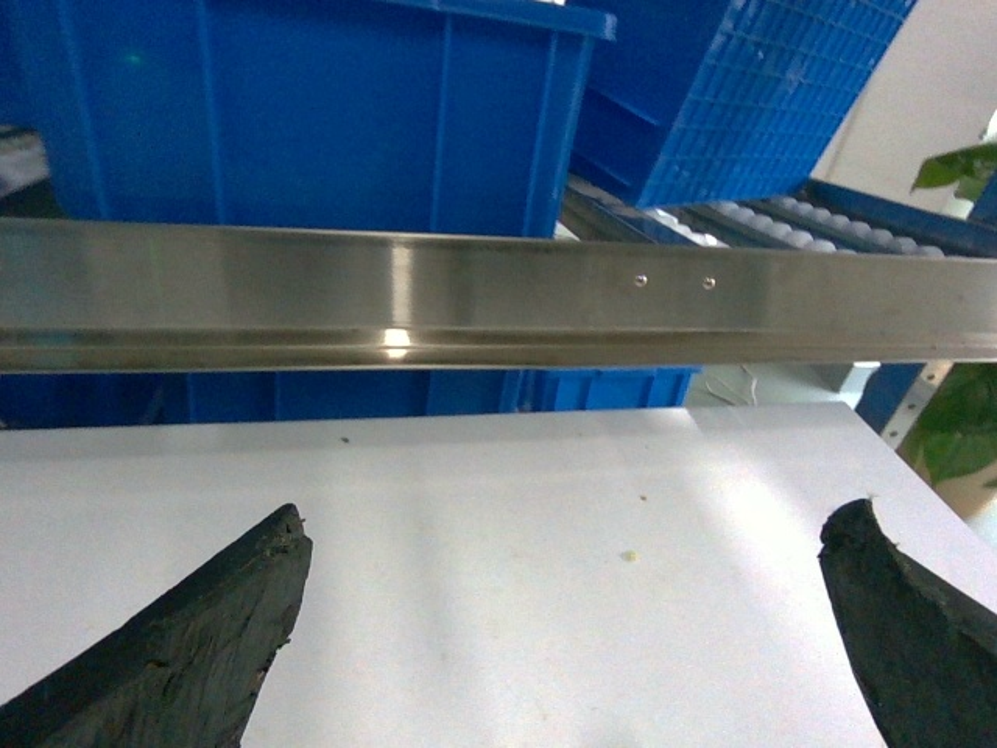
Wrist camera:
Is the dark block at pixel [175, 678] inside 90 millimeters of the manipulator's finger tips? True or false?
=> true
